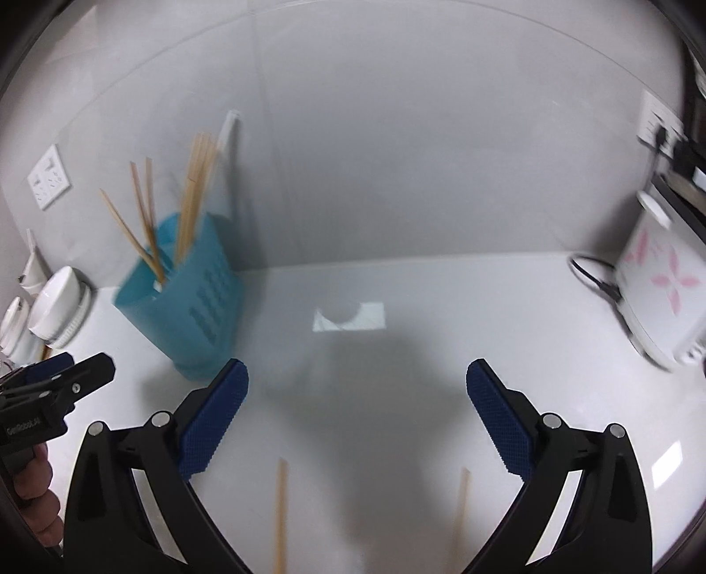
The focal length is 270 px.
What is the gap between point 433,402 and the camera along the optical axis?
9.28 inches

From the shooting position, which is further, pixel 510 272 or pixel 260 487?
pixel 510 272

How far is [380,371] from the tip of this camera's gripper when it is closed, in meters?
0.145

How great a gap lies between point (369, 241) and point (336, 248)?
4.6 centimetres

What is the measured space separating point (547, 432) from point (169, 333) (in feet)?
0.900

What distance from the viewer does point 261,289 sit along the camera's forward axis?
0.358 metres

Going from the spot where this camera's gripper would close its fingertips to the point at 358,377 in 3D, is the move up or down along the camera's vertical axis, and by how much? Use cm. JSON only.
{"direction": "down", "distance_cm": 5.3}

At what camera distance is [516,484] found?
0.165 m

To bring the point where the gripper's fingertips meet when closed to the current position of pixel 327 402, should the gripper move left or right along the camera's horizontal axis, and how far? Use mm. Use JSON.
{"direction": "left", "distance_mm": 32}

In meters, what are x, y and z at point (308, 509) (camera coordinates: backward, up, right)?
(-0.171, -0.189, -0.044)

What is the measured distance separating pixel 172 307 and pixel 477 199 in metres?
0.350

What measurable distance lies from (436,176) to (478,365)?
9.66 inches

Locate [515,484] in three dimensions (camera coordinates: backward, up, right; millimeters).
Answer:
(-165, -177, 140)

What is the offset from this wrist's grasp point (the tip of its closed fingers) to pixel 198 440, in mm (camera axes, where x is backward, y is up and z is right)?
(65, -12, -51)

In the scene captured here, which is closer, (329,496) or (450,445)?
(329,496)

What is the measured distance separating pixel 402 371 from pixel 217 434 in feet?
0.692

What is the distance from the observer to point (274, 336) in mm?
304

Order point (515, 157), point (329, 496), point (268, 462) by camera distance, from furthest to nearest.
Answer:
point (515, 157), point (268, 462), point (329, 496)

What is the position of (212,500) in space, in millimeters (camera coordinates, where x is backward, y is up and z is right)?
(-169, -201, -140)

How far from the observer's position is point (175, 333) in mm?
209

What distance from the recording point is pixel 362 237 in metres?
0.346

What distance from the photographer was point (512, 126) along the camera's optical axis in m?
0.229

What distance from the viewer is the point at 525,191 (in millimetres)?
289

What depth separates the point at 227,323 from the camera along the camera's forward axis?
0.294 m

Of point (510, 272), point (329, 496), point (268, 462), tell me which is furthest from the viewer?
point (510, 272)

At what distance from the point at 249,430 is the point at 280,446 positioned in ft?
0.124

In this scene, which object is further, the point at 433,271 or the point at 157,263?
the point at 433,271
